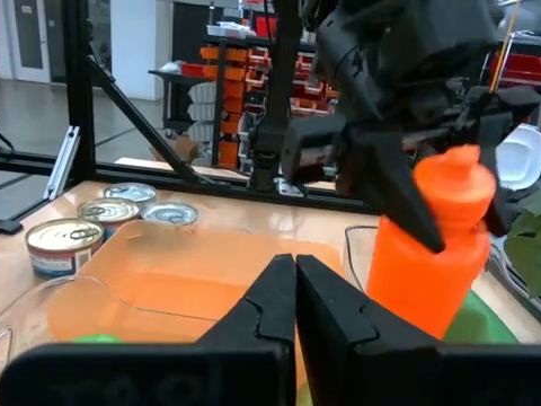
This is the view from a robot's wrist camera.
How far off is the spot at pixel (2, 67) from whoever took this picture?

Looking through the camera, the spot at pixel (2, 67) is about 3.61 metres away.

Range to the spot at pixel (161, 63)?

The camera depth at the spot at pixel (161, 63) is 3.64 metres.

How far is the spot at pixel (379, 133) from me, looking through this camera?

The camera sees the spot at pixel (379, 133) at a depth of 0.23 metres.

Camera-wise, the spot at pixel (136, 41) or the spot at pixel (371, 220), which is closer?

Comparing how far the spot at pixel (136, 41) and the spot at pixel (371, 220) are from the camera, the nearer is the spot at pixel (371, 220).

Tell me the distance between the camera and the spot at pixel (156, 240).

The distance from the camera to the spot at pixel (156, 240) is 0.45 metres.

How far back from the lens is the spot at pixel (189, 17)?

The spot at pixel (189, 17) sits 3.12 metres from the camera.

